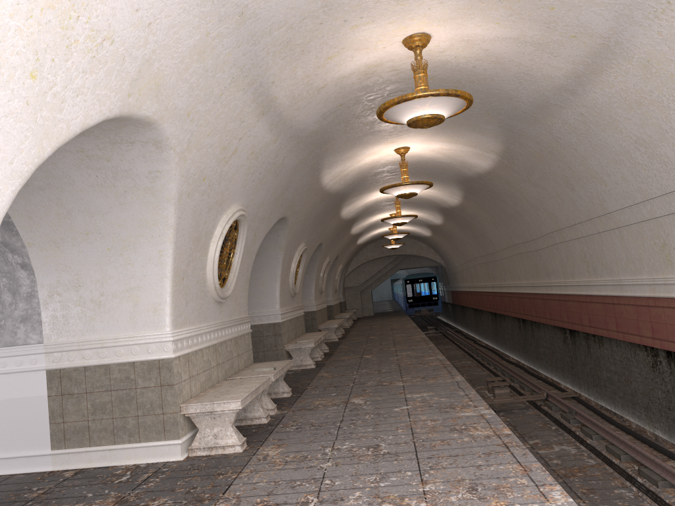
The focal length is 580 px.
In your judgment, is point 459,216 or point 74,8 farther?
point 459,216

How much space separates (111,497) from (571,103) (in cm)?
633

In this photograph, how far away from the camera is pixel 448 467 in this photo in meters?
4.55

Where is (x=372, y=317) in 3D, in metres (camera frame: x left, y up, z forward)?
(-1.76, -3.31, 29.77)

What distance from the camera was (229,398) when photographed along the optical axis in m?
5.80

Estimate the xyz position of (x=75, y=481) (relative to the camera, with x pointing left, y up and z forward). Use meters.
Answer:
(2.34, -2.04, 5.22)

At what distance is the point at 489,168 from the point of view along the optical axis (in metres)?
11.3

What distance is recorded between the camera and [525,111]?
25.7ft

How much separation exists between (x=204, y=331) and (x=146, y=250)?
142 centimetres

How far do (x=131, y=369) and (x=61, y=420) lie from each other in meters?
0.85

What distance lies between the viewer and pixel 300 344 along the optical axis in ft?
38.2

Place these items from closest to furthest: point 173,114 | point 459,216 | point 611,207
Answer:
1. point 173,114
2. point 611,207
3. point 459,216

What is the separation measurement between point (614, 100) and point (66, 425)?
6.55m

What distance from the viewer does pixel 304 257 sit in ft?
45.2

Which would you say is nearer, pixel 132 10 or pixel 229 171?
pixel 132 10

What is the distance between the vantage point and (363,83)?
7088 mm

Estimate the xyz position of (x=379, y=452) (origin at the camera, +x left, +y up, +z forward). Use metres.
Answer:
(-0.37, -1.76, 5.14)

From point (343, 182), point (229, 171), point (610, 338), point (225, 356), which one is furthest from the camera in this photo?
point (343, 182)

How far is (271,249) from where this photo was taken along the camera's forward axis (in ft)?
37.3

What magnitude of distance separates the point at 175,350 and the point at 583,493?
16.0ft

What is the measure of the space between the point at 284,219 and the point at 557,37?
19.3ft

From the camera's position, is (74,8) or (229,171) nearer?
(74,8)

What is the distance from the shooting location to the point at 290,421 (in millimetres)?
6838
